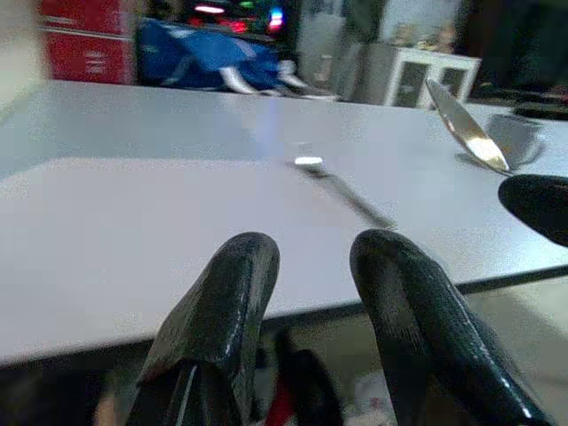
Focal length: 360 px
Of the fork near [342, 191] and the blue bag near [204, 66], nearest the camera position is the fork.
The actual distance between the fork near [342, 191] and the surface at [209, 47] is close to 633 millimetres.
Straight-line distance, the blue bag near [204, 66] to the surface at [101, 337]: 772 millimetres.
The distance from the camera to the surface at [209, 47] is 854 millimetres.
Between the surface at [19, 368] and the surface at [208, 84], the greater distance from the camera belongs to the surface at [208, 84].
